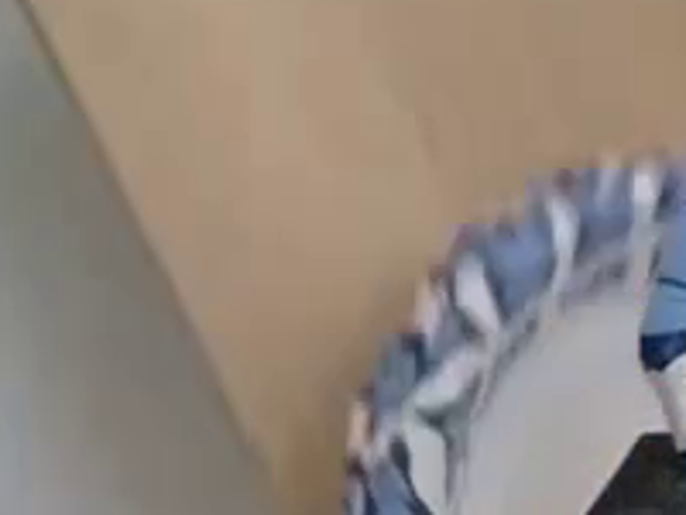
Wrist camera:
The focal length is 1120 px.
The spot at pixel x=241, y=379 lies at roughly 28.6 centimetres from the camera.
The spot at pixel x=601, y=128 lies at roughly 33.8 centimetres from the camera.
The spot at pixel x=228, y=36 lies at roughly 31.5 centimetres from the camera.
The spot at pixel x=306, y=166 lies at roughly 30.9 centimetres from the camera.
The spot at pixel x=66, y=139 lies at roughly 45.7 centimetres from the camera.
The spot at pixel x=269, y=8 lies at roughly 32.1 centimetres from the camera.
